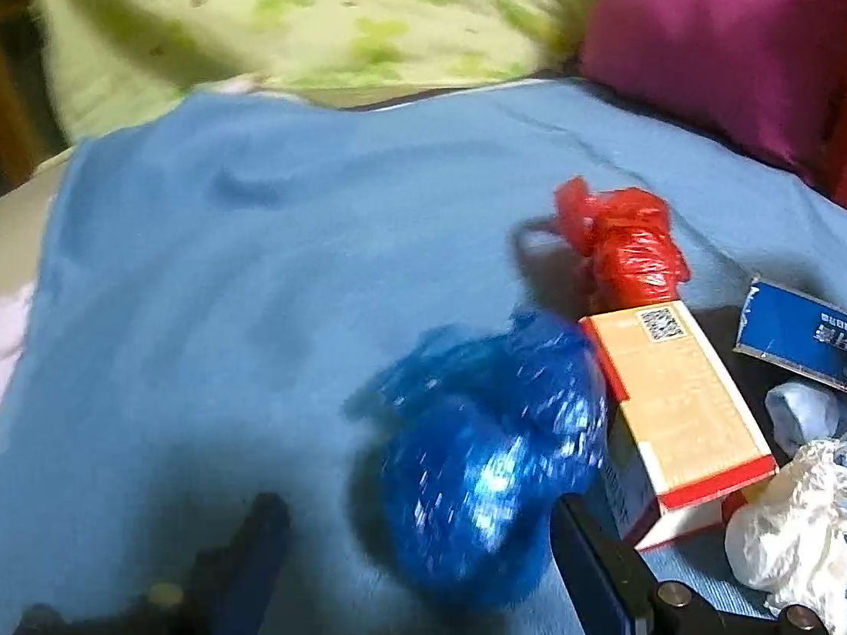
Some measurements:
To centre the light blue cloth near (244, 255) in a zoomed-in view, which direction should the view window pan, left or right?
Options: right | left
left
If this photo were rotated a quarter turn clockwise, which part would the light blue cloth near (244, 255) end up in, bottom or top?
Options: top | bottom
top
